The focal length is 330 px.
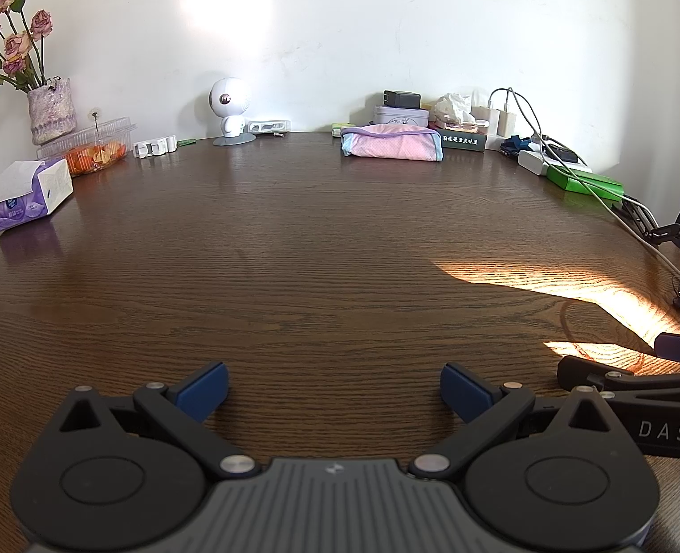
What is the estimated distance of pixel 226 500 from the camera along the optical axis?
1.74 inches

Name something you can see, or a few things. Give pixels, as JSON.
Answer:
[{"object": "purple-and-white tissue box", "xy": [27, 193]}]

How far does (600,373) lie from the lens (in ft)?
0.35

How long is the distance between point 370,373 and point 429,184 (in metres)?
0.29

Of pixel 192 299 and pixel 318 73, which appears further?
pixel 318 73

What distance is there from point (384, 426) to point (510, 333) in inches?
3.91

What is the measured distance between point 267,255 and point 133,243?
138 millimetres

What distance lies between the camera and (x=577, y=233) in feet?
0.98

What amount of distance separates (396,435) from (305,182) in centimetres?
31.1

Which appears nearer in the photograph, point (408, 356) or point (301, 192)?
point (408, 356)

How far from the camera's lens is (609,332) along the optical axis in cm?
17.5

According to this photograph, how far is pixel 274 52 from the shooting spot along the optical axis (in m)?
0.55

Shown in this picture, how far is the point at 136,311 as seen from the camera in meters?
0.19

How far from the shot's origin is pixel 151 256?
246 mm

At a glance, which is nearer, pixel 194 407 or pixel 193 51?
pixel 194 407

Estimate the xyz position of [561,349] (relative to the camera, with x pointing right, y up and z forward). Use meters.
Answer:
(0.135, -0.043, 0.167)

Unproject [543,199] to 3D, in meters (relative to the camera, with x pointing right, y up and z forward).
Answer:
(0.270, 0.104, 0.374)

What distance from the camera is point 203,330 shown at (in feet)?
0.59
